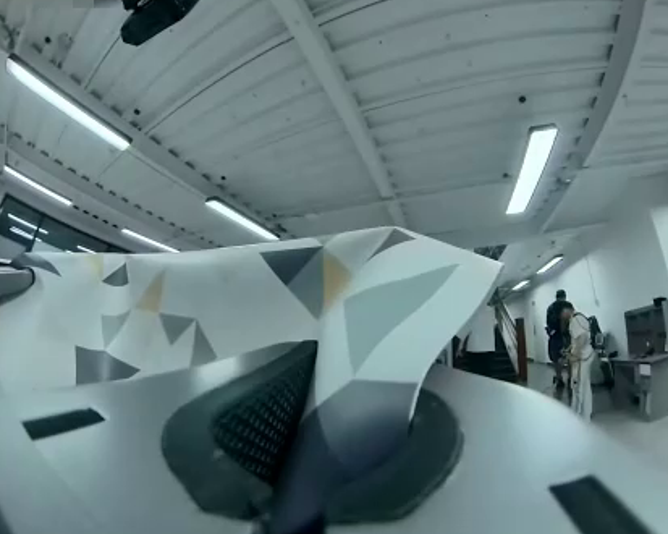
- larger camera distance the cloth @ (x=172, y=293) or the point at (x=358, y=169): The point at (x=358, y=169)
